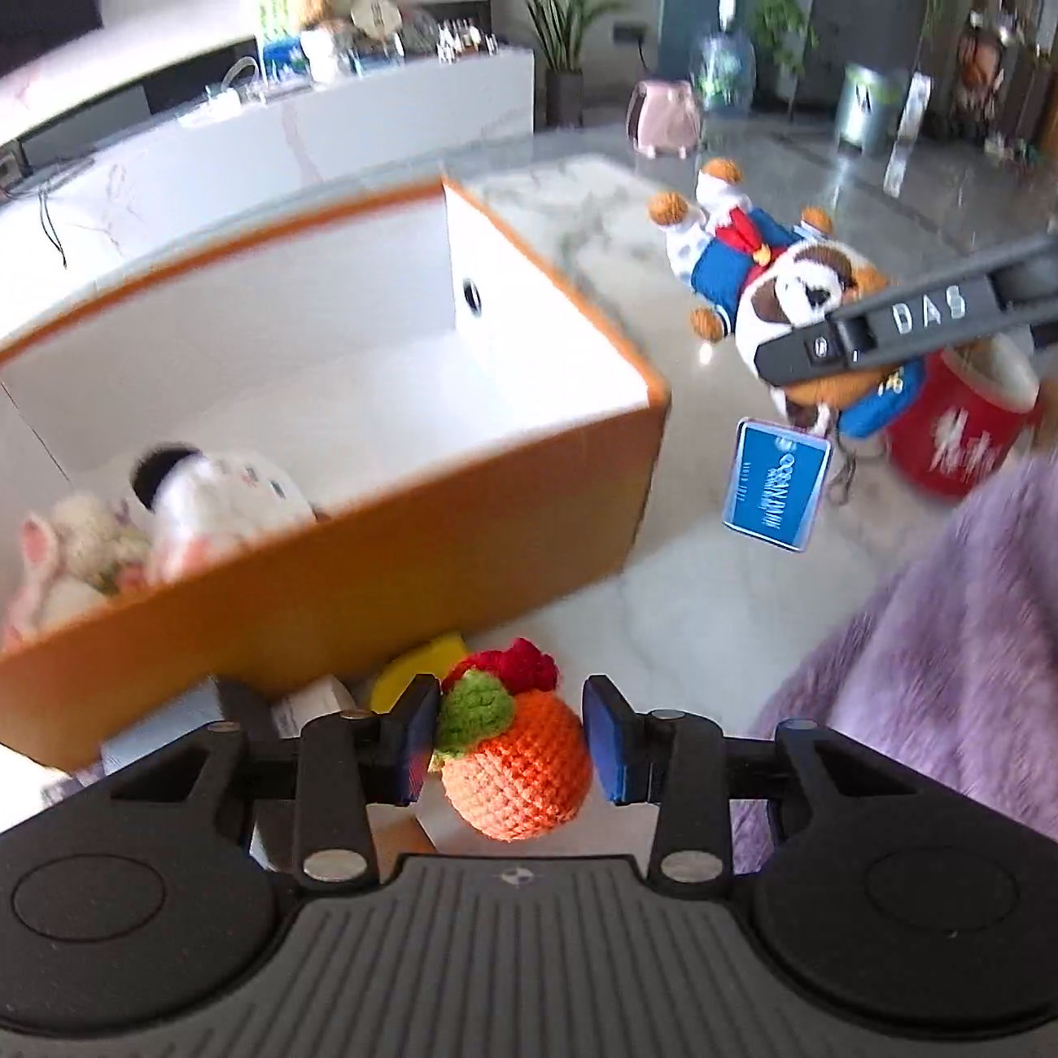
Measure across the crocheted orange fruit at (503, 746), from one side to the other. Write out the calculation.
Actual span ≈ 3.4 cm
Opposite edges: (441, 766), (579, 722)
Span in the image = √((579 − 441)² + (766 − 722)²) = 145 px
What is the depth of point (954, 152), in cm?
237.2
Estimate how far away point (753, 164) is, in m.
1.626
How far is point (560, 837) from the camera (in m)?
0.230
